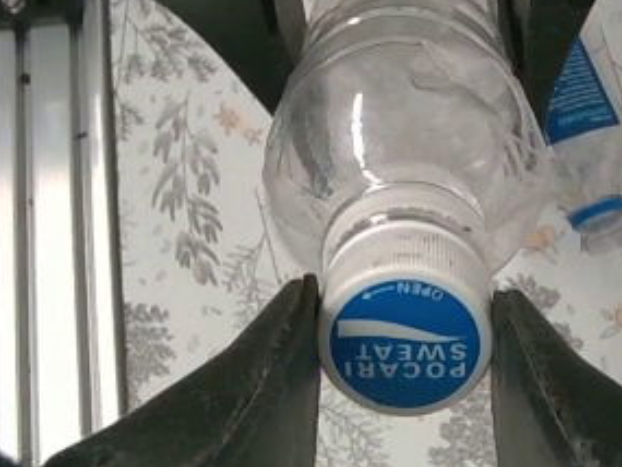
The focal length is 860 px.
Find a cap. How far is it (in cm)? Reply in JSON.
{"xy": [407, 291], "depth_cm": 13.7}
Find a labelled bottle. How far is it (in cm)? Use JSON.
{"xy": [407, 160], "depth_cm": 17.3}
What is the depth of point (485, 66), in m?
0.193
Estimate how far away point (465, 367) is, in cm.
10.4
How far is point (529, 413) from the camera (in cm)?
9.5
